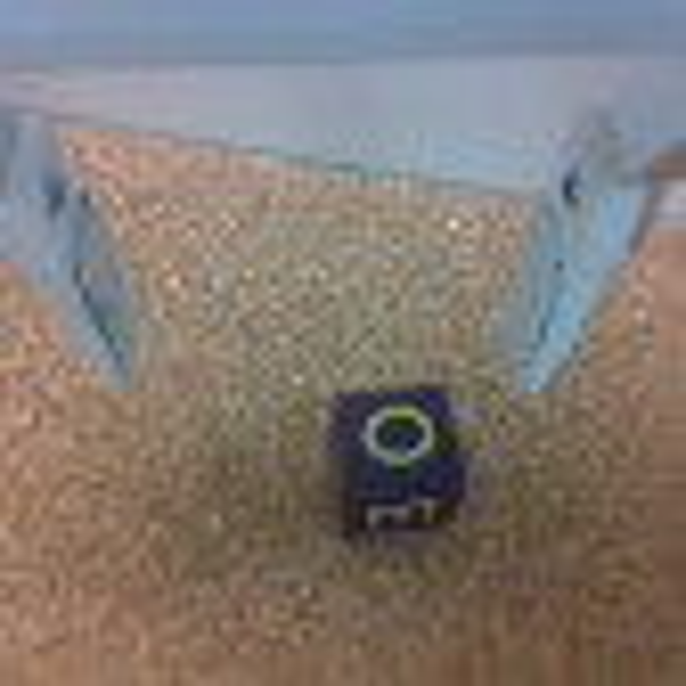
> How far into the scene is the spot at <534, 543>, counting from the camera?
27.7 centimeters
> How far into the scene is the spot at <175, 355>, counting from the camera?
30.7 centimeters
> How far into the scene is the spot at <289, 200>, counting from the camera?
35.0 centimeters
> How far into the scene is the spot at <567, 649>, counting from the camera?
25.9 centimeters
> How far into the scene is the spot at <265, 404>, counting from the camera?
29.8 centimeters
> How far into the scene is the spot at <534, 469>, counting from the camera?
29.1 centimeters
